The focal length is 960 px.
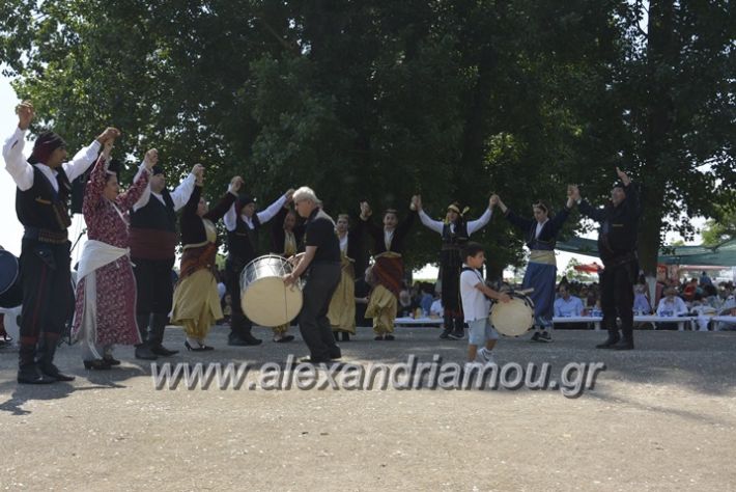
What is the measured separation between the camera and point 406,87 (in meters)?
19.6

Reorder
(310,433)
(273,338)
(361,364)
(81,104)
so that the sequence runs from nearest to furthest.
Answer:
(310,433) < (361,364) < (273,338) < (81,104)

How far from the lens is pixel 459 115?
2200cm

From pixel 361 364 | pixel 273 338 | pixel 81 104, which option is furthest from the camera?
pixel 81 104

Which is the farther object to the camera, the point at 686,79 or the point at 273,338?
the point at 686,79

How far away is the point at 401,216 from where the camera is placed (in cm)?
2111

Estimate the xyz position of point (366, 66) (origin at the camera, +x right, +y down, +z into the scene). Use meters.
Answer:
(-0.03, -3.79, 20.33)

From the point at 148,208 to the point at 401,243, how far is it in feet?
14.7

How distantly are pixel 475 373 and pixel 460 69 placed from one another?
1418cm

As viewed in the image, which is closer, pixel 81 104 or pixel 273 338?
pixel 273 338

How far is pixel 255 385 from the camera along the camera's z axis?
811cm

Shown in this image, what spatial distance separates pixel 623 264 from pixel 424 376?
408 cm

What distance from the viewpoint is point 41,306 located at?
814 centimetres

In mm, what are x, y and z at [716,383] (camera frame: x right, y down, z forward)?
(3058, 1204, 8398)

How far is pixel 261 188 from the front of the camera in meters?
19.2

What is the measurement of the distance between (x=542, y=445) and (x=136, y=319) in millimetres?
5036

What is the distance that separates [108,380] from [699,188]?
16288 millimetres

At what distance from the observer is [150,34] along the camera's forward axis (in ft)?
70.8

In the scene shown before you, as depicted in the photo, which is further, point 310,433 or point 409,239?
point 409,239

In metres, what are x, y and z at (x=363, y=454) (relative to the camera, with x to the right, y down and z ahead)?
(-0.03, 1.21, 5.57)

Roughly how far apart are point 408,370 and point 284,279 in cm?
157

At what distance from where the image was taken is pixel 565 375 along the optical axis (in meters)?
8.72

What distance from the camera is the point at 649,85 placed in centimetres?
1986
